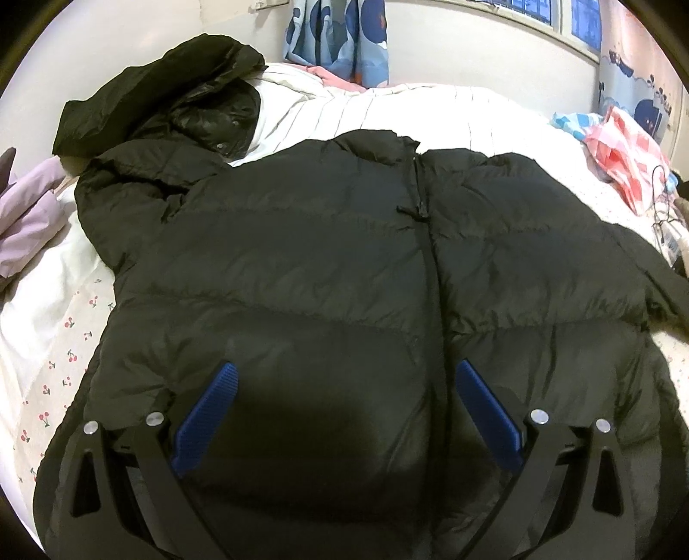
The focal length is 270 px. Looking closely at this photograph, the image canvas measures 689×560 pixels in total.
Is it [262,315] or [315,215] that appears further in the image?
[315,215]

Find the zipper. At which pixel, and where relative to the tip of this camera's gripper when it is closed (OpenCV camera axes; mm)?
[423, 213], offset (78, -109, 120)

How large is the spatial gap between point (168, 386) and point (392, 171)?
30.7cm

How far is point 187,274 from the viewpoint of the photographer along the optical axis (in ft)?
0.515

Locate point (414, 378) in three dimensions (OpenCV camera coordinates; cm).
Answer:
(3.7, 4.9, 13.3)

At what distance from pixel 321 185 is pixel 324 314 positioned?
0.150 m

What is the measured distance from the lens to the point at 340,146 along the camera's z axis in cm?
31.4

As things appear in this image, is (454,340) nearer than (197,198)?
Yes

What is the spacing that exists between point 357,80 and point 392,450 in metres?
0.941

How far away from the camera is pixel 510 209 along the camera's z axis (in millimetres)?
215

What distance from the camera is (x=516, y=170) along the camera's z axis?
0.813 feet

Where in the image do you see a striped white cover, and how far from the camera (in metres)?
(353, 112), 0.499 metres

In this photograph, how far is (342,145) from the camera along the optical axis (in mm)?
315

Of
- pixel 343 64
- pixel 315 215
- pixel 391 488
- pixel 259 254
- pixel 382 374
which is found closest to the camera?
pixel 391 488

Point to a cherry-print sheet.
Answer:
(52, 366)

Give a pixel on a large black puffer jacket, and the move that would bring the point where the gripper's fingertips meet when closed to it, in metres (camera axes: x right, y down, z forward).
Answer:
(327, 267), offset (-0.012, -0.048, 0.044)

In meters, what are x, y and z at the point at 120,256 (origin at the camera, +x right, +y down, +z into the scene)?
(-0.206, -0.028, 0.175)

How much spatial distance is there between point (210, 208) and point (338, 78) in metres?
0.711

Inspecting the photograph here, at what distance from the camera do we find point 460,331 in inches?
6.02

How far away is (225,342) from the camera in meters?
0.131

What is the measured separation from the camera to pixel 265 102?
0.491m

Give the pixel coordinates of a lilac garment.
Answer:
(26, 216)
